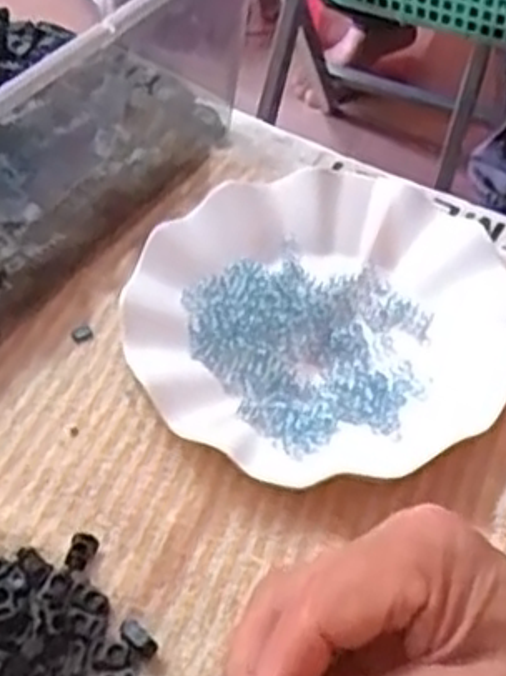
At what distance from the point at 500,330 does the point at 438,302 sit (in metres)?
0.04

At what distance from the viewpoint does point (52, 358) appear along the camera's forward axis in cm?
47.5

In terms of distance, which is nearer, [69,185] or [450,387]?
[450,387]

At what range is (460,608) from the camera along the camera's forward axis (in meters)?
0.30

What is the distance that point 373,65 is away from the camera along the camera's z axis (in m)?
1.35

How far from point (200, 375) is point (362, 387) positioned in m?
0.07

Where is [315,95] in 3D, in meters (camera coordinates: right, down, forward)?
(0.092, -0.357, 1.434)

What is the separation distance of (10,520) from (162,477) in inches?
2.47

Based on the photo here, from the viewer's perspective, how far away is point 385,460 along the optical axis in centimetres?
41.7

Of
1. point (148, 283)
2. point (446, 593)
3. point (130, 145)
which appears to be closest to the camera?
point (446, 593)

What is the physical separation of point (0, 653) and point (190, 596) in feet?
0.23

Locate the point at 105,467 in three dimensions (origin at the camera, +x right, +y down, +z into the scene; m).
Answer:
(-0.063, 0.054, 0.439)

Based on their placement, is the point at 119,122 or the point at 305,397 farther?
the point at 119,122

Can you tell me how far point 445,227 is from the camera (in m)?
0.51

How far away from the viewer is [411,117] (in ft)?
4.59

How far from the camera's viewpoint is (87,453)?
1.452 feet

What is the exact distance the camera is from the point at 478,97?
1.28 meters

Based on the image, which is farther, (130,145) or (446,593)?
(130,145)

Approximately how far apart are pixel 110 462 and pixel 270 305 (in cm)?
10.6

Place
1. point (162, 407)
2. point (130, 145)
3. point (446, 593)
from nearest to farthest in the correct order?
1. point (446, 593)
2. point (162, 407)
3. point (130, 145)

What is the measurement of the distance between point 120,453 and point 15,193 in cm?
14.0

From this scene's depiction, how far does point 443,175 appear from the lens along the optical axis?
1403 mm

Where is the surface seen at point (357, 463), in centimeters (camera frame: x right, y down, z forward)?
(4.3, 5.0, 41.5)
